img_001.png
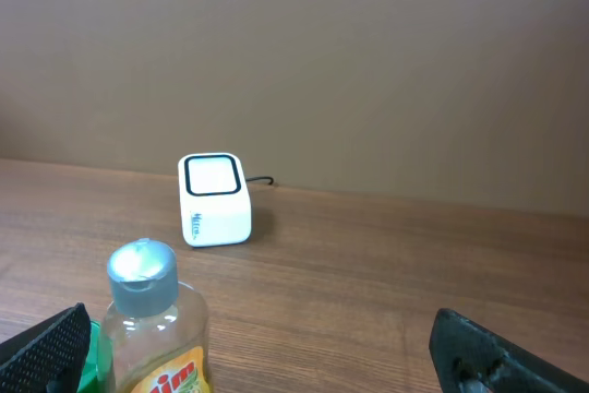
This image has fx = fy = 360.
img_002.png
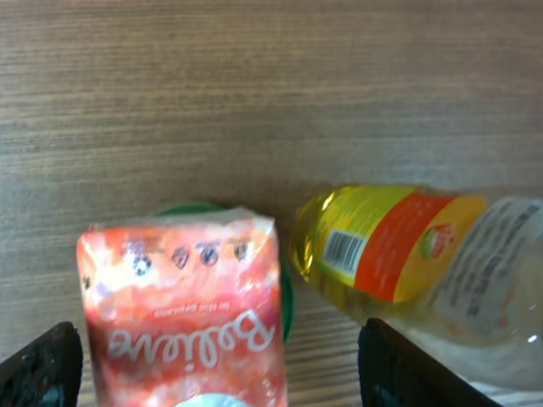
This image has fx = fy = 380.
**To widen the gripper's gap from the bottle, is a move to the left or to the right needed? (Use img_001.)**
right

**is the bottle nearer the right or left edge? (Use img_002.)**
right

